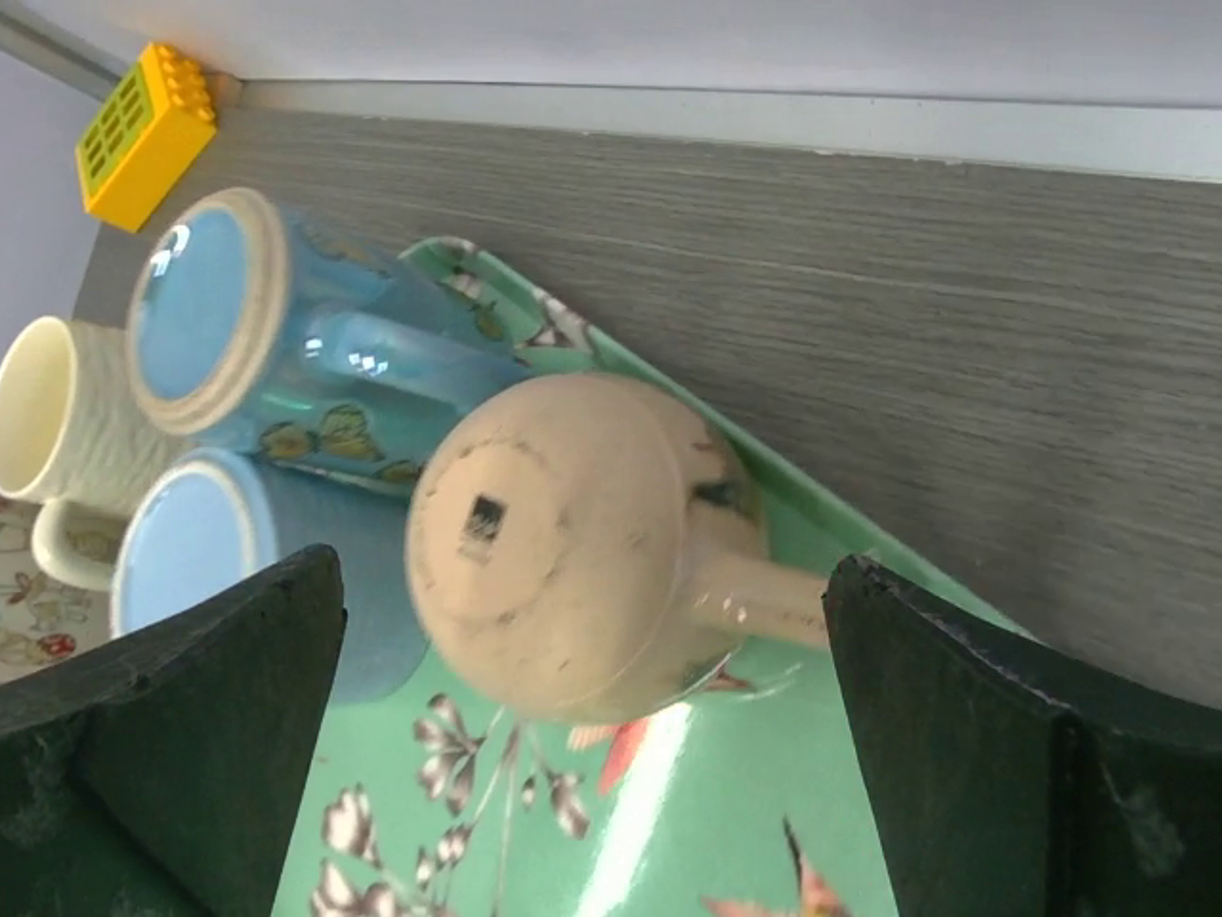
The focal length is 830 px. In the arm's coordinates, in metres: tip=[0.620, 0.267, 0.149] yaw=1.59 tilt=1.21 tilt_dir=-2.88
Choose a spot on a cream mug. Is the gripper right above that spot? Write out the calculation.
Cream mug: at (594, 581)
Going straight down, the gripper lands at: (724, 601)
Gap right in the picture ~ -0.024 m
Gap up in the picture ~ 0.004 m
Picture right, in the arm's axes = (cos(yaw), sin(yaw)) = (cos(1.59), sin(1.59)) = (-0.019, 1.000)
Picture up, in the arm's axes = (-sin(yaw), cos(yaw)) = (-1.000, -0.019)
Move = gap right * picture right + gap up * picture up = -0.024 * (-0.019, 1.000) + 0.004 * (-1.000, -0.019) = (-0.004, -0.024) m
Goal = tip + move = (0.620, 0.267) + (-0.004, -0.024) = (0.616, 0.243) m
Distance to move = sqrt((-0.004)**2 + (-0.024)**2) = 0.024 m
Lined up (within 0.02 m)? 0.024 >= 0.02, so no
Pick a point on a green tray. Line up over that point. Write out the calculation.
Green tray: at (482, 812)
Going straight down, the gripper lands at: (724, 601)
Gap right in the picture ~ -0.130 m
Gap up in the picture ~ -0.065 m
Picture right, in the arm's axes = (cos(yaw), sin(yaw)) = (cos(1.59), sin(1.59)) = (-0.019, 1.000)
Picture up, in the arm's axes = (-sin(yaw), cos(yaw)) = (-1.000, -0.019)
Move = gap right * picture right + gap up * picture up = -0.130 * (-0.019, 1.000) + (-0.065) * (-1.000, -0.019) = (0.067, -0.129) m
Goal = tip + move = (0.620, 0.267) + (0.067, -0.129) = (0.687, 0.138) m
Distance to move = sqrt(0.067**2 + (-0.129)**2) = 0.145 m
Already lined up (within 0.02 m)? 0.145 >= 0.02, so no
